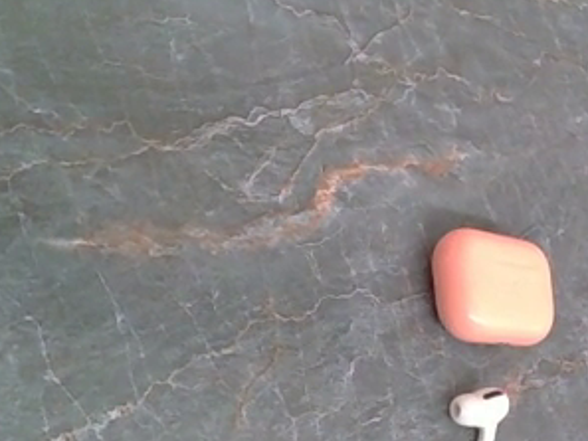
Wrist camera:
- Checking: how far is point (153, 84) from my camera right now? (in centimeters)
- About 25.8 centimeters.
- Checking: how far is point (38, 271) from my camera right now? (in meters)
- Maybe 0.220 meters.
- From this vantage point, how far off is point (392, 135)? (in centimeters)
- I'd say 31.3 centimeters.
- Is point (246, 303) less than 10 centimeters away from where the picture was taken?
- No
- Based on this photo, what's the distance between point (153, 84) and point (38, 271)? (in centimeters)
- 7.2 centimeters
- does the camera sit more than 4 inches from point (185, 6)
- Yes
